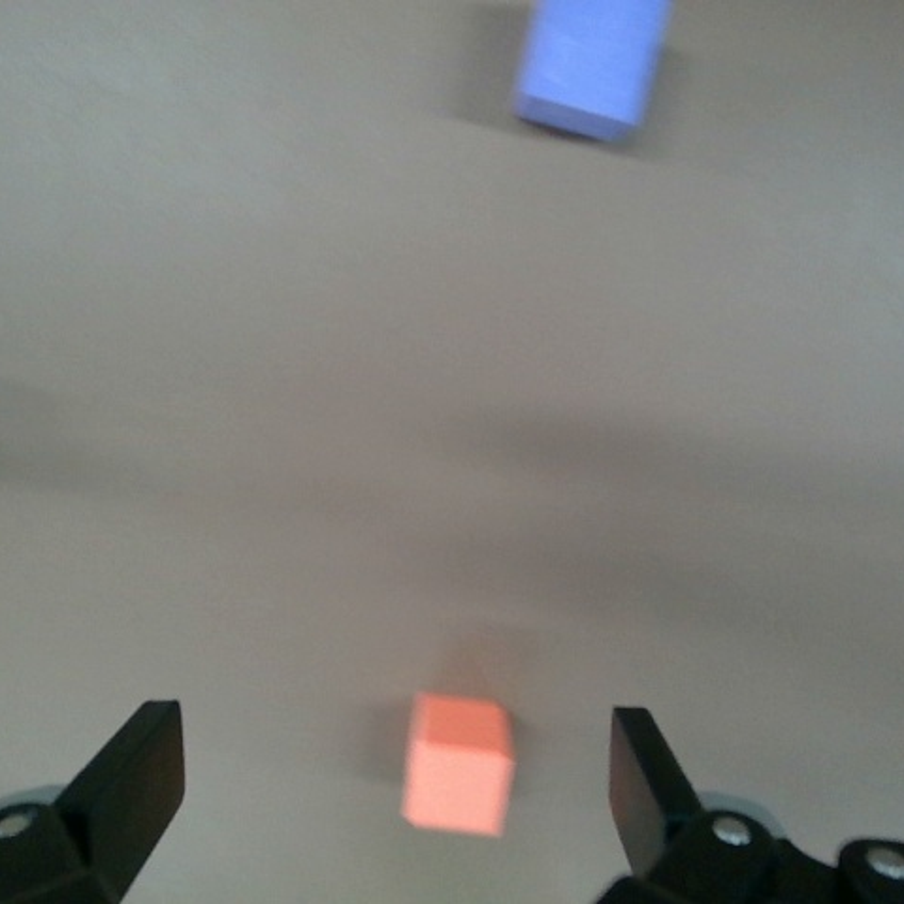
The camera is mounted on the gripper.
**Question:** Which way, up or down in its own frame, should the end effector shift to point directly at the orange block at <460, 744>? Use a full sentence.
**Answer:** For pointing at the orange block at <460, 744>, the required vertical shift in the tool frame is down.

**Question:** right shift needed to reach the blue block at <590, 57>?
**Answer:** Yep.

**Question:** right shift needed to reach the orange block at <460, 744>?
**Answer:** Yep.

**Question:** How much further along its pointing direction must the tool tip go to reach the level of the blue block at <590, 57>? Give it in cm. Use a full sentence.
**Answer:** The axial distance from the jaws to the blue block at <590, 57> is 23.1 cm.

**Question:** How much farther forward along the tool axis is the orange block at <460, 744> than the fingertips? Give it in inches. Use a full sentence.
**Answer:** Along the tool axis, the orange block at <460, 744> sits beyond the tool tip by 12.0 in.

